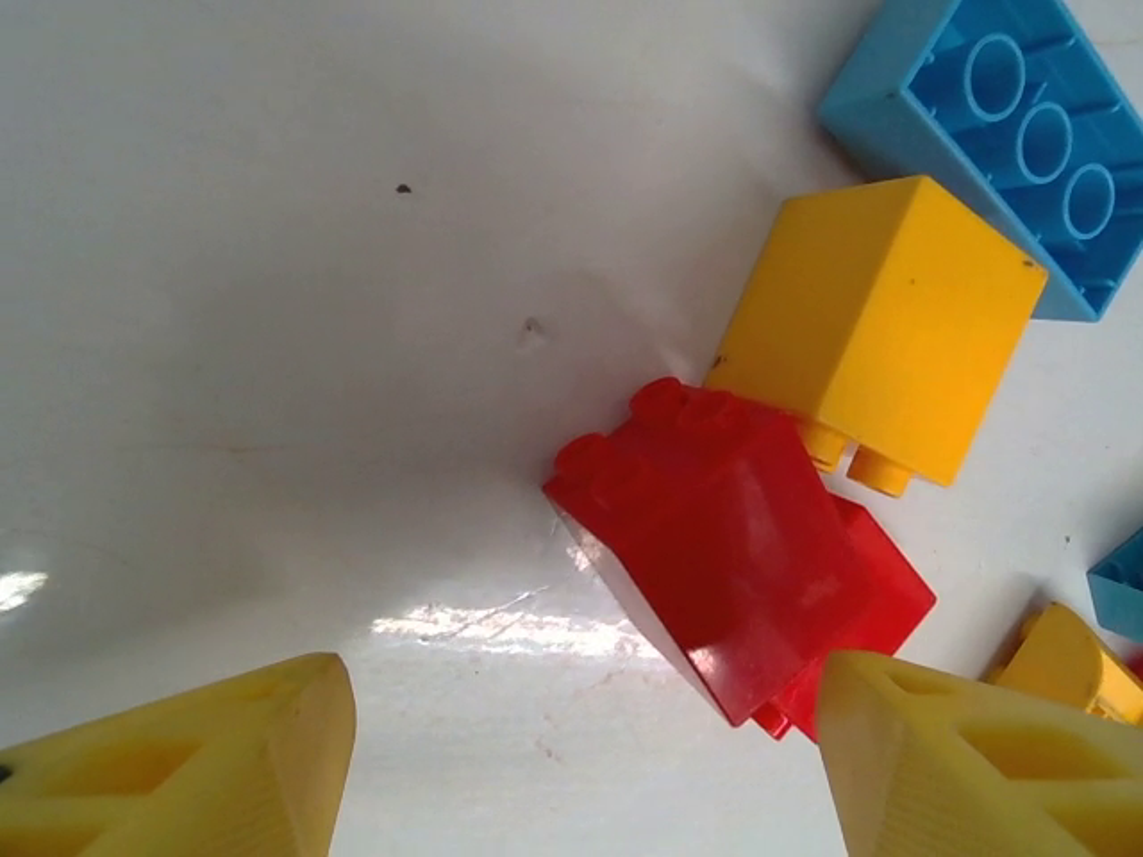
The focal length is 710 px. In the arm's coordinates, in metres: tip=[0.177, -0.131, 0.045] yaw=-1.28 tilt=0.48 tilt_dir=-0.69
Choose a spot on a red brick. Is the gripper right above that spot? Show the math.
Red brick: at (734, 554)
Where the gripper would land: (511, 596)
Error right in the picture ~ 0.023 m
Error up in the picture ~ 0.015 m
Picture right, in the arm's axes = (cos(yaw), sin(yaw)) = (cos(-1.28), sin(-1.28)) = (0.287, -0.958)
Picture up, in the arm's axes = (-sin(yaw), cos(yaw)) = (0.958, 0.287)
Move = error right * picture right + error up * picture up = 0.023 * (0.287, -0.958) + 0.015 * (0.958, 0.287) = (0.021, -0.018) m
New position = tip + move = (0.177, -0.131) + (0.021, -0.018) = (0.198, -0.149) m
Distance to move = sqrt(0.021**2 + (-0.018)**2) = 0.028 m
Lined up (within 0.02 m)? 0.028 >= 0.02, so no
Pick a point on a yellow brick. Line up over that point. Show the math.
Yellow brick: at (886, 322)
Where the gripper would land: (511, 596)
Error right in the picture ~ 0.048 m
Error up in the picture ~ 0.046 m
Picture right, in the arm's axes = (cos(yaw), sin(yaw)) = (cos(-1.28), sin(-1.28)) = (0.287, -0.958)
Picture up, in the arm's axes = (-sin(yaw), cos(yaw)) = (0.958, 0.287)
Move = error right * picture right + error up * picture up = 0.048 * (0.287, -0.958) + 0.046 * (0.958, 0.287) = (0.058, -0.033) m
New position = tip + move = (0.177, -0.131) + (0.058, -0.033) = (0.235, -0.164) m
Distance to move = sqrt(0.058**2 + (-0.033)**2) = 0.067 m
Lined up before moving (within 0.02 m)? 0.067 >= 0.02, so no
